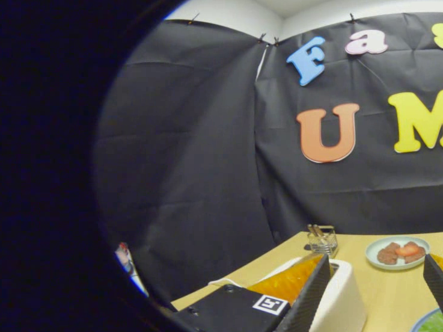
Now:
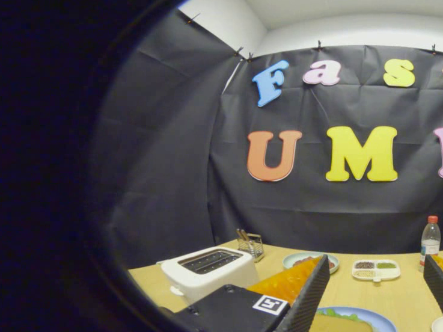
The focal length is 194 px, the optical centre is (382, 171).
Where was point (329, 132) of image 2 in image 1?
[390, 100]
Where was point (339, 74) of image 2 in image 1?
[385, 41]
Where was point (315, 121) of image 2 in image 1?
[372, 91]
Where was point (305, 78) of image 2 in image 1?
[348, 49]
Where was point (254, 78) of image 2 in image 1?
[289, 59]
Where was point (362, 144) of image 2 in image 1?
[430, 109]
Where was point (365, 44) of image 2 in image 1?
[402, 12]
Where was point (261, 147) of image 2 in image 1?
[314, 126]
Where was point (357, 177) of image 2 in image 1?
[430, 145]
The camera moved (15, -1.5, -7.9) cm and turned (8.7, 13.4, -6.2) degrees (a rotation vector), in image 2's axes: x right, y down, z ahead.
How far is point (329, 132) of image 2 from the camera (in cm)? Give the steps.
Same point in image 1: (390, 100)
Lens distortion: too large to triangulate
Estimated depth: about 97.2 cm
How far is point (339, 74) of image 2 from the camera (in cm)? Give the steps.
Same point in image 1: (385, 41)
Lens distortion: too large to triangulate
Estimated depth: about 100.7 cm
